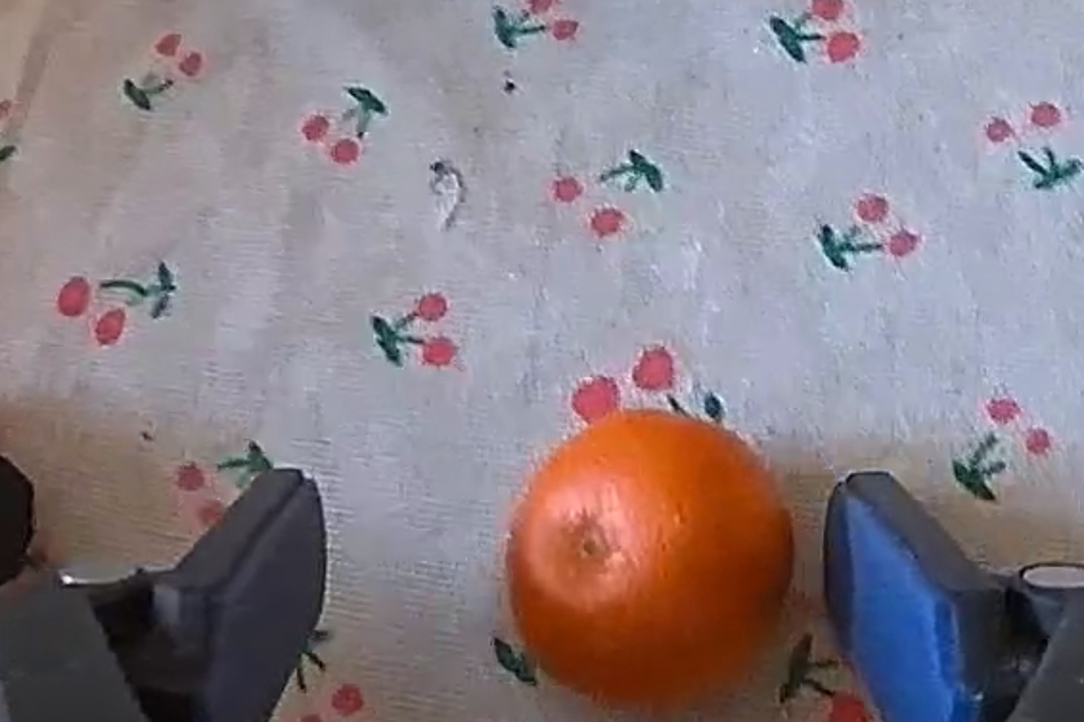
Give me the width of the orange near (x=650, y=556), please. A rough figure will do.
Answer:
I'd say 3 centimetres.
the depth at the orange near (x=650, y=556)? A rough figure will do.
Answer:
That's 15 centimetres.
